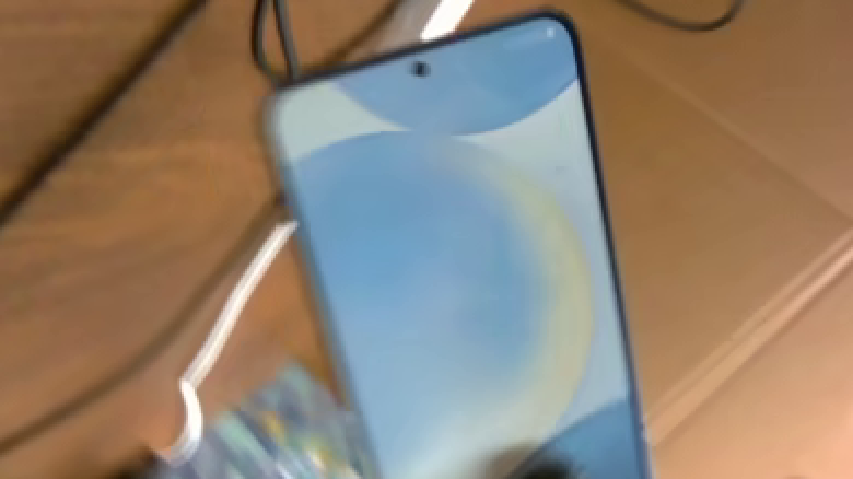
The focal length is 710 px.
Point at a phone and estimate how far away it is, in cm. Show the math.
Pixel: (436, 154)
Opposite edges: (335, 367), (618, 289)
Span in pixels = sqrt((618 - 335)^2 + (367 - 289)^2) = 294 px
Physical span: about 7.5 cm
Distance = focal length * physical span / span in pixels = 710 * 7.5 / 294 = 18.1 cm
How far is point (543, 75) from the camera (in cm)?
16.3
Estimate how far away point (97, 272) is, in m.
0.350
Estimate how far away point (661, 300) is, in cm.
87.9
